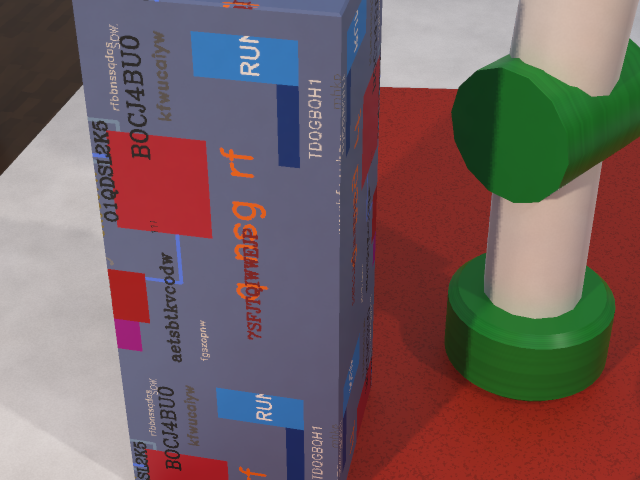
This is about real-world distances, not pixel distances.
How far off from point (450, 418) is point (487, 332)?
38 millimetres

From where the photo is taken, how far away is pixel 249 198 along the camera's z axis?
0.360 m

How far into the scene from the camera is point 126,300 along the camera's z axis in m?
0.394

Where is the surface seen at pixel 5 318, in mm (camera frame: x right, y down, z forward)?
(-142, 36, 531)

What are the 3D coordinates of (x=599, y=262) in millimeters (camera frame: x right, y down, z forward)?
(133, 11, 560)

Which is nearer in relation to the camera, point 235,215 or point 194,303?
point 235,215

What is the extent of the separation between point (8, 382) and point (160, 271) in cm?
14.6

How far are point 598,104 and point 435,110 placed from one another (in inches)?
10.83

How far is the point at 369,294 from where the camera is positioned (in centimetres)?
44.7

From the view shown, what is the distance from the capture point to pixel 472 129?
433mm

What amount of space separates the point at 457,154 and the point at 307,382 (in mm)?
276

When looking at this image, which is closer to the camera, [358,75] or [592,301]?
[358,75]

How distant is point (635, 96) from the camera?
42.7cm

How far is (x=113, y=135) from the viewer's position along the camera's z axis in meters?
0.358

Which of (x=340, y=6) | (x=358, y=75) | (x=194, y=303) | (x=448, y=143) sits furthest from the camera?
(x=448, y=143)

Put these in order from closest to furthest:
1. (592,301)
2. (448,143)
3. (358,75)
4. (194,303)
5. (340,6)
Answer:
1. (340,6)
2. (358,75)
3. (194,303)
4. (592,301)
5. (448,143)

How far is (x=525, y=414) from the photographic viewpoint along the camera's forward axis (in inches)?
18.67

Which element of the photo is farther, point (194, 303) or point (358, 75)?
point (194, 303)

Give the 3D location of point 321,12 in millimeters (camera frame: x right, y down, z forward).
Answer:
(0, -62, 321)

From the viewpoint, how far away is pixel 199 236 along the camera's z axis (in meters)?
0.372

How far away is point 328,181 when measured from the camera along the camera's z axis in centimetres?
35.1

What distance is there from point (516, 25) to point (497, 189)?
61 millimetres
